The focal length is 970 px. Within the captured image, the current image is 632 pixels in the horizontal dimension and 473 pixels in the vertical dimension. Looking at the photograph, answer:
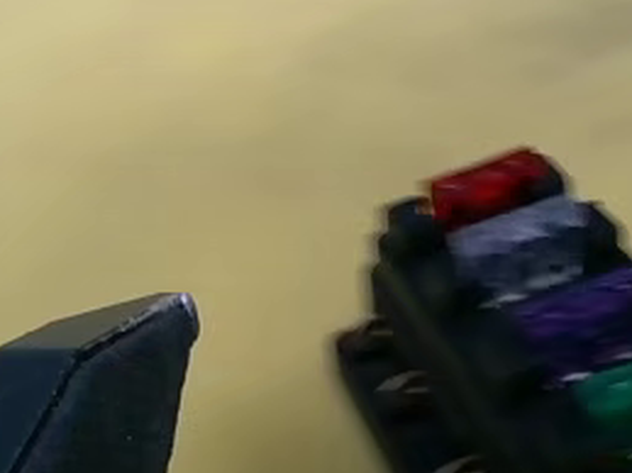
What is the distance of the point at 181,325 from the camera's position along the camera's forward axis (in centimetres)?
10.3

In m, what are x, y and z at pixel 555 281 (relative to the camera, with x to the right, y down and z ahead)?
(0.035, 0.007, 0.137)

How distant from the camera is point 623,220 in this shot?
0.186 meters

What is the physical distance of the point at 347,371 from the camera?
0.528 ft

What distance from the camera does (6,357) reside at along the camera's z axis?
8.0 centimetres

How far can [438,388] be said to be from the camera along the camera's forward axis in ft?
0.463

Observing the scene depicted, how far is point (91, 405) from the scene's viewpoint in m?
0.078

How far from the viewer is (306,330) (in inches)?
7.07

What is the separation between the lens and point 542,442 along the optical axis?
0.381 ft

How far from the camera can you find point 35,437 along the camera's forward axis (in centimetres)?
7.0
